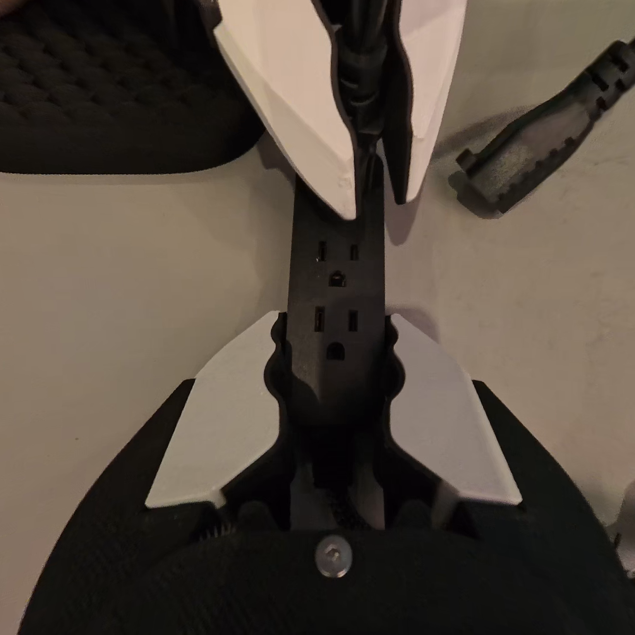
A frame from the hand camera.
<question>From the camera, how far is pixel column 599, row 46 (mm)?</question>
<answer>186</answer>
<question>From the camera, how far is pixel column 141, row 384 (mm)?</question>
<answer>146</answer>
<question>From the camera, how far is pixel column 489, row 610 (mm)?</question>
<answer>40</answer>
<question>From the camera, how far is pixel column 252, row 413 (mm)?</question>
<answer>82</answer>
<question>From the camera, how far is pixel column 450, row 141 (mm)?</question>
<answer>174</answer>
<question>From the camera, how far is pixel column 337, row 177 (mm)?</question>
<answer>96</answer>
